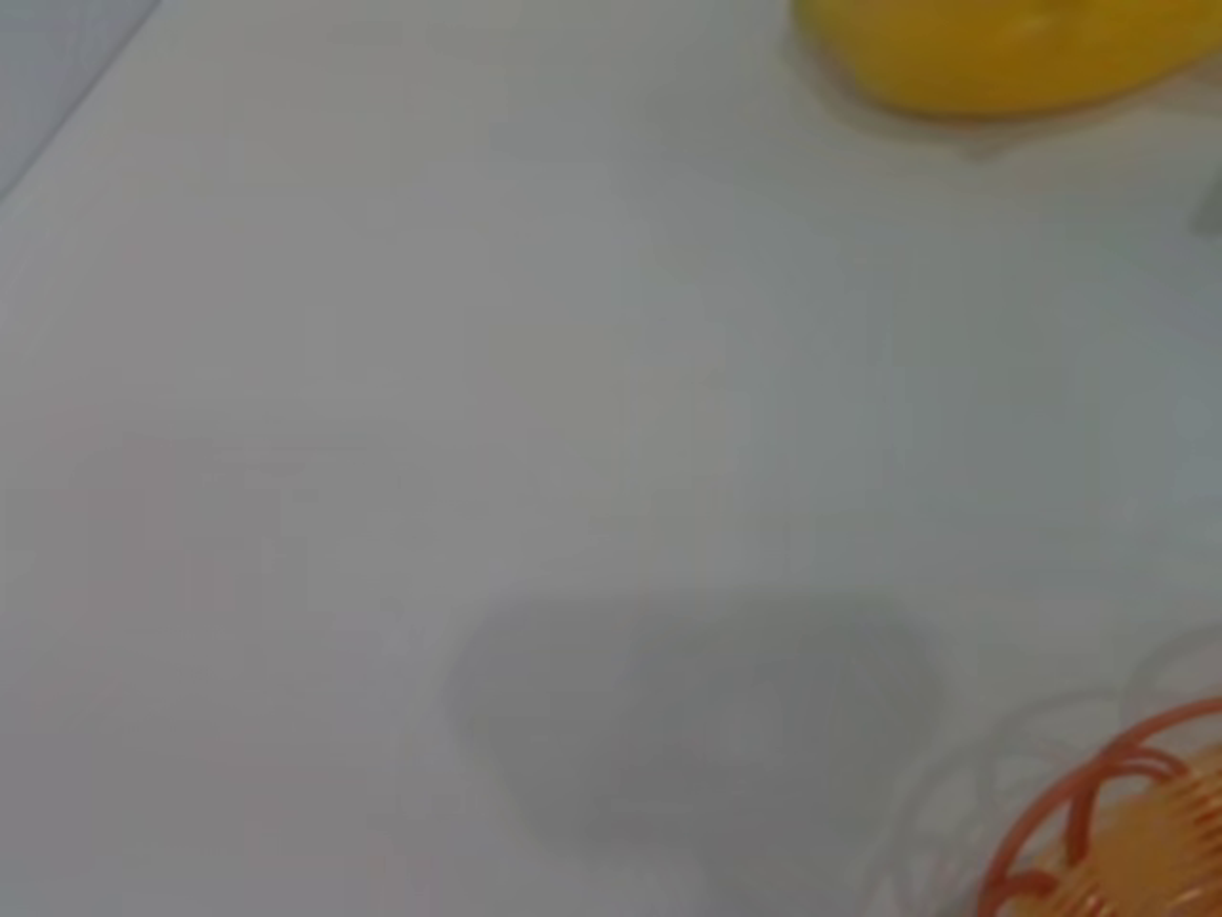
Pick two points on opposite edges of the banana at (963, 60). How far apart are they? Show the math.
True size: about 10.6 cm
Edge pixels: (835, 60), (1201, 60)
Size in pixels = 1201 - 835 = 366 px
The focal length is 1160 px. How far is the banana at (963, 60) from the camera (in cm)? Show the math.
Depth = focal length * true size / size in pixels = 1160 * 10.6 / 366 = 33.6 cm
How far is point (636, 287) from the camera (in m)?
0.341
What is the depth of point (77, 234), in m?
0.396
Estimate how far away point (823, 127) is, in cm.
36.6
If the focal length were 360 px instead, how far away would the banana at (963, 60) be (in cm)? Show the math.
Depth = focal length * true size / size in pixels = 360 * 10.6 / 366 = 10.4 cm
